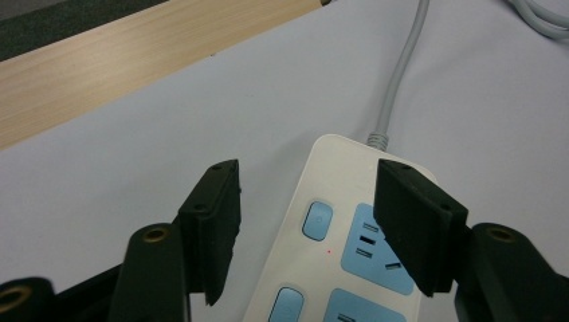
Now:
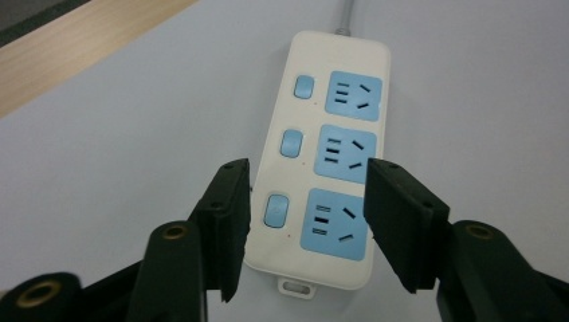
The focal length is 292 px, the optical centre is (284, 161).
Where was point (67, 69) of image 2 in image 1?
[24, 120]
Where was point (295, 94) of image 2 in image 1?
[304, 233]
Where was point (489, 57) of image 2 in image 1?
[545, 182]
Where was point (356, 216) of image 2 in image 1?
out of view
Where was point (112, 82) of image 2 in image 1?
[70, 156]
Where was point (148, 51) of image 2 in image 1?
[126, 119]
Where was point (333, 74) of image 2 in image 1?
[359, 208]
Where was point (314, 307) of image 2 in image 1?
out of view
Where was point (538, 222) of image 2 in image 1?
out of view
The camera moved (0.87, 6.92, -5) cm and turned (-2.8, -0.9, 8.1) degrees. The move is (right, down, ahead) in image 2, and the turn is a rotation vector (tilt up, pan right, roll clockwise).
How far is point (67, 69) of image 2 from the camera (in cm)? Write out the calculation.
In image 1: (24, 120)
Lens distortion: small
Without the rotation = (24, 120) rotated by (2.8, 0.9, -8.1) degrees = (27, 143)
Disparity in y = 143 − 69 = 74 px
Pixels from centre = 143 − 161 = -18 px
Depth = (focal length × move down − pixels from centre × move ahead) ÷ disparity = (292 × 6.92 − (-18) × (-5)) ÷ 74 = (2020.64 − 90) ÷ 74 = 1930.64 ÷ 74 = 26.1 cm
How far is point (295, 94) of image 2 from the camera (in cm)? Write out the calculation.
In image 1: (304, 233)
Lens distortion: small
Without the rotation = (304, 233) rotated by (2.8, 0.9, -8.1) degrees = (317, 214)
Disparity in y = 214 − 94 = 120 px
Pixels from centre = 214 − 161 = 53 px
Depth = (focal length × move down − pixels from centre × move ahead) ÷ disparity = (292 × 6.92 − 53 × (-5)) ÷ 120 = (2020.64 − (-265)) ÷ 120 = 2285.64 ÷ 120 = 19.0 cm
